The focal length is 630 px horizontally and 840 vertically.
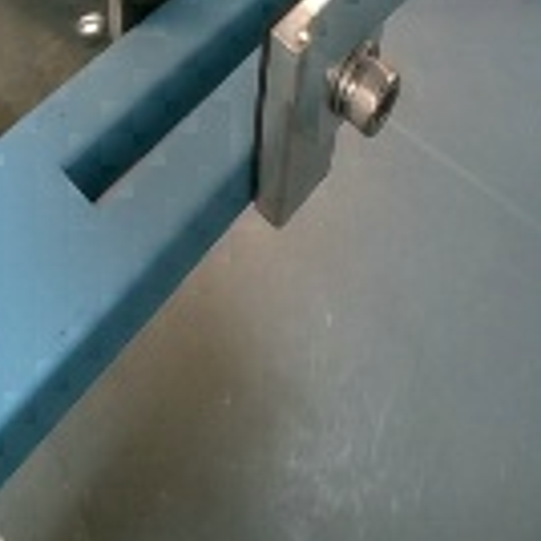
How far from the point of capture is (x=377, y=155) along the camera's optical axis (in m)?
0.27

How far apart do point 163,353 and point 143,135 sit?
9.5 centimetres

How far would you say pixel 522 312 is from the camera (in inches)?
9.54

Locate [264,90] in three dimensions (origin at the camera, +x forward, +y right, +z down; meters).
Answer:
(0.119, -0.001, -0.026)

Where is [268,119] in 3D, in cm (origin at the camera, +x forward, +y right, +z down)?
(12.6, -0.1, -2.3)

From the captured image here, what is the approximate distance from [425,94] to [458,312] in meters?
0.08

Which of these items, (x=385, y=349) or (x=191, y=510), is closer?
(x=191, y=510)

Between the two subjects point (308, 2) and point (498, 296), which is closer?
point (308, 2)

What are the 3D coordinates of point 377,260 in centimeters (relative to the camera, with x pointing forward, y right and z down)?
(24.6, 4.0, -0.3)

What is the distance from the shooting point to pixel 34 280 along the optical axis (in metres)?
0.12

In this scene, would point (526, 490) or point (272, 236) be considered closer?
point (526, 490)

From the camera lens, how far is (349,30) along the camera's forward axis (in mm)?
123

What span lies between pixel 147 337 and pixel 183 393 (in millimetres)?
21

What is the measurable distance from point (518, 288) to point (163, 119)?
15.7 centimetres

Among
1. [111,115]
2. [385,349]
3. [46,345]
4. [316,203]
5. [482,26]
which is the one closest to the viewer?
[46,345]

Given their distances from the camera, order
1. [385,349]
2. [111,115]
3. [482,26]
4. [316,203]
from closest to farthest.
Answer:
[111,115] < [385,349] < [316,203] < [482,26]

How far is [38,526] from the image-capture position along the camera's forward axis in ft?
0.64

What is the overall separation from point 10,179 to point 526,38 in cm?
25.5

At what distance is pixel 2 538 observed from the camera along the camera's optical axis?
193 mm

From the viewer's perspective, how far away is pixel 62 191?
0.12 metres

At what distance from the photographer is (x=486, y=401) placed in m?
0.23

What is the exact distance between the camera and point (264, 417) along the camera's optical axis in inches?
8.54

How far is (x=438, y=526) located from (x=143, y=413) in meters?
0.10
